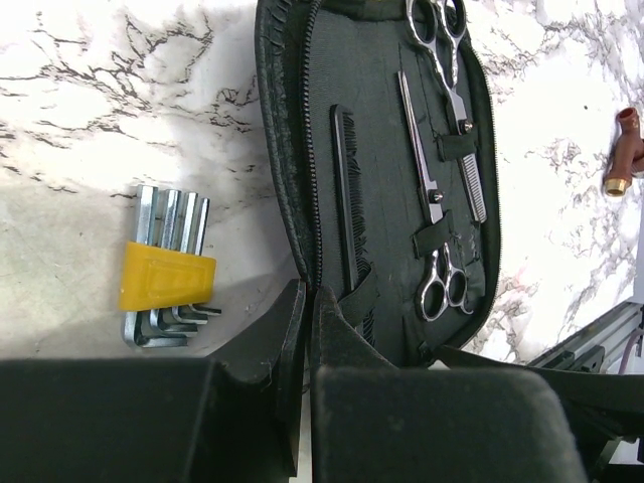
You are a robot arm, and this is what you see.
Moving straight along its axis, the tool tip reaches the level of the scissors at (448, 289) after 5cm.
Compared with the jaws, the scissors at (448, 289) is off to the right.
